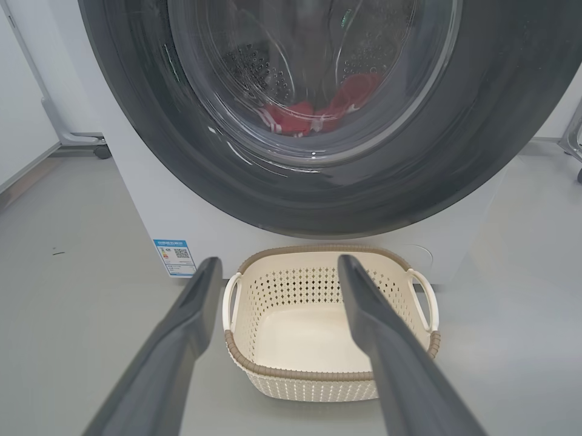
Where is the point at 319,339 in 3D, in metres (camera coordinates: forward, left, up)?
(0.504, -0.050, -0.208)

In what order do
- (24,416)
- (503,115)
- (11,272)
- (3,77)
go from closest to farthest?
1. (503,115)
2. (24,416)
3. (11,272)
4. (3,77)

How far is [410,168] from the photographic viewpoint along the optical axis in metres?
0.378

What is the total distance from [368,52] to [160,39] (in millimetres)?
251

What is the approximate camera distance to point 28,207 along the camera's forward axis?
74.4 cm

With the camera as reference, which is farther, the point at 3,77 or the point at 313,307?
the point at 3,77

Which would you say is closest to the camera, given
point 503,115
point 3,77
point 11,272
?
point 503,115

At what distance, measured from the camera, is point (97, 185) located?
2.720 feet

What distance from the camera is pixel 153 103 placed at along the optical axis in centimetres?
36.8

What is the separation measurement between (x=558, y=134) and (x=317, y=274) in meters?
0.995

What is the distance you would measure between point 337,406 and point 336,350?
0.083 meters

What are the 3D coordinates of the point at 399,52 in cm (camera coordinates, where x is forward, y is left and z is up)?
(36.0, -12.9, 19.6)

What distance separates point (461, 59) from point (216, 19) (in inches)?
11.11

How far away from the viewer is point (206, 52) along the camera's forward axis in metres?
0.380

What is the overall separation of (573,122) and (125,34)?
1.243 meters

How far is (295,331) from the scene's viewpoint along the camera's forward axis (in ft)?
1.683

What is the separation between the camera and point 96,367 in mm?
448

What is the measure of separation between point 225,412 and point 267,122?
16.95 inches

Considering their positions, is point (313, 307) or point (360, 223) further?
point (313, 307)

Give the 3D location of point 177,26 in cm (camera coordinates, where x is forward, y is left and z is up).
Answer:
(34.8, 13.5, 22.8)

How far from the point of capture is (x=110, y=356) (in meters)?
0.462

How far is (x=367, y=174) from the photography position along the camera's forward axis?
15.48 inches
